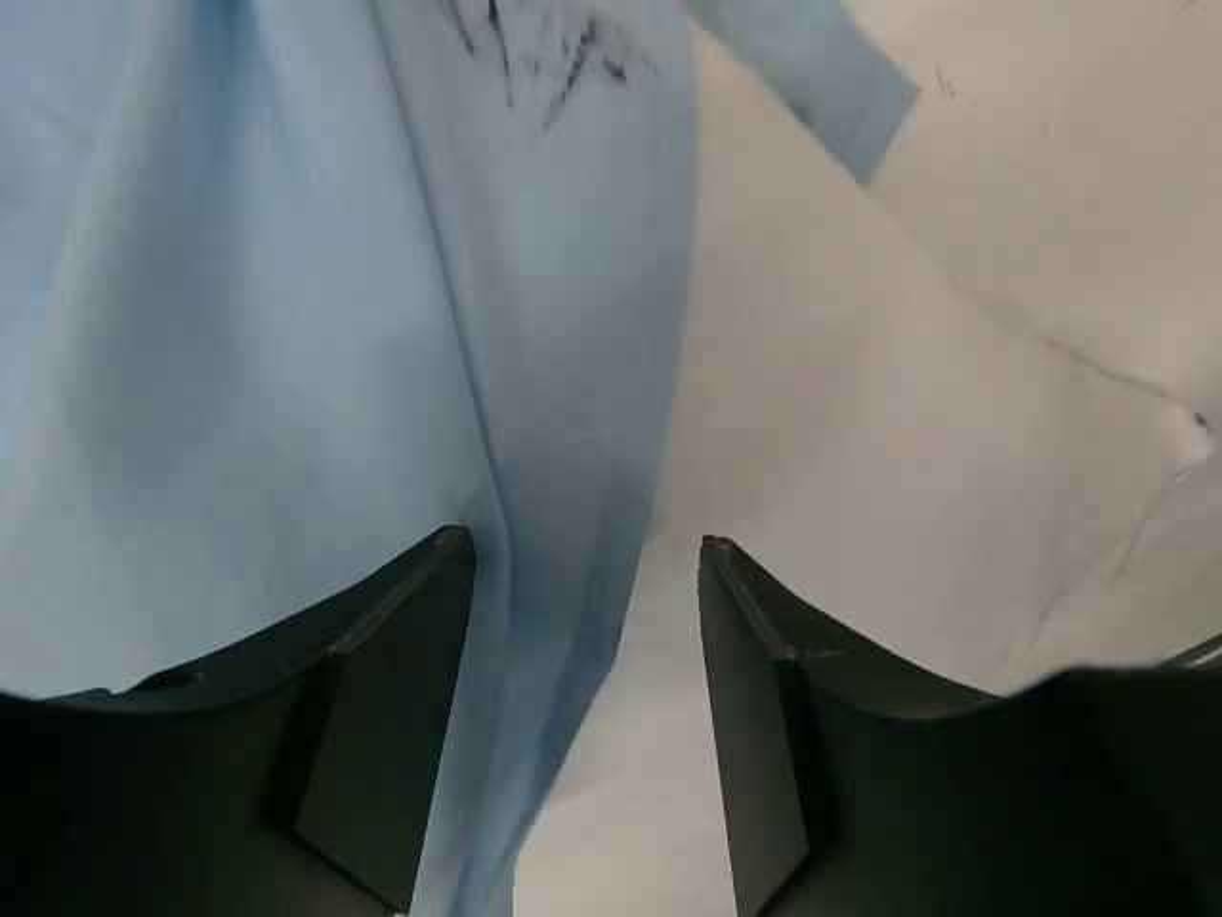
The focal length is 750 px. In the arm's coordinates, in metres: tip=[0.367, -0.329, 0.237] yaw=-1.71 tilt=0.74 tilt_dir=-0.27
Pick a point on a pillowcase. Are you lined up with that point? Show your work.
Pillowcase: pixel (289, 308)
Spot straight below the gripper: (571, 513)
Gap right in the picture: about -0.061 m
Gap up in the picture: about 0.048 m
Picture right, in the arm's axes = (cos(yaw), sin(yaw)) = (cos(-1.71), sin(-1.71)) = (-0.139, -0.990)
Picture up, in the arm's axes = (-sin(yaw), cos(yaw)) = (0.990, -0.139)
Move = gap right * picture right + gap up * picture up = -0.061 * (-0.139, -0.990) + 0.048 * (0.990, -0.139) = (0.056, 0.054) m
New position = tip + move = (0.367, -0.329) + (0.056, 0.054) = (0.423, -0.275) m
Length of the move = sqrt(0.056^2 + 0.054^2) = 0.078 m
Lined up (within 0.02 m)? 0.078 >= 0.02, so no
